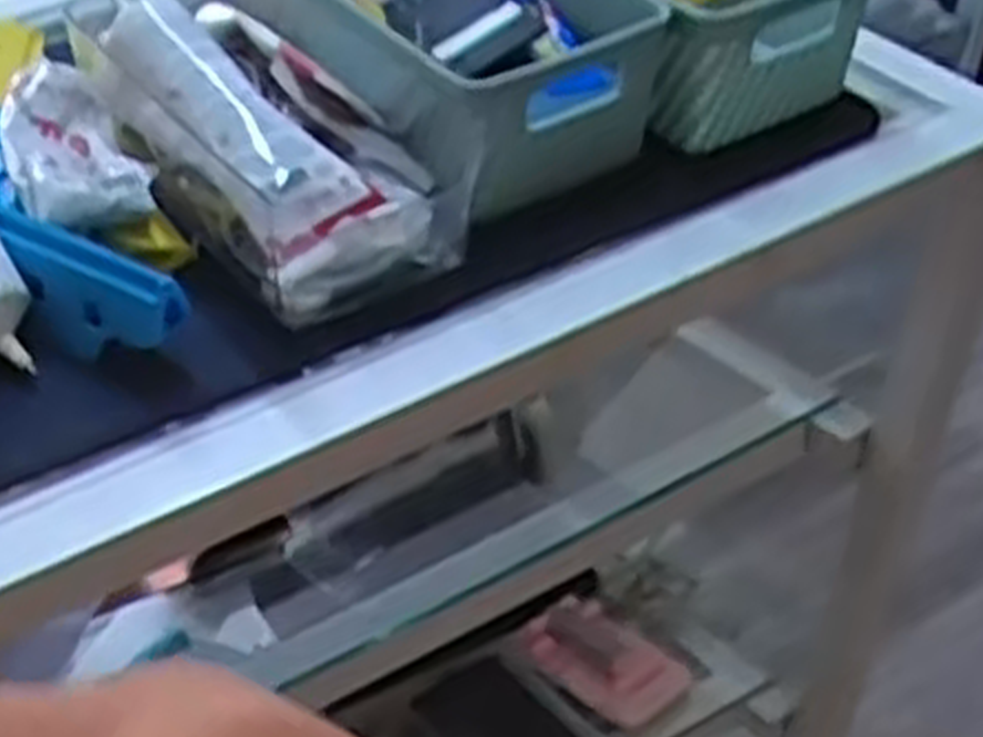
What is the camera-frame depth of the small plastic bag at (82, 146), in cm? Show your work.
Edge pixels: (20, 72), (125, 222)
Physical span parallel to the image plane ≈ 7.3 cm
Apparent span = √((125 − 20)² + (222 − 72)²) = 183 px
Focal length ≈ 1400 px
Distance from the camera = focal length × physical span ÷ apparent span = 1400 × 7.3 ÷ 183 = 55.8 cm
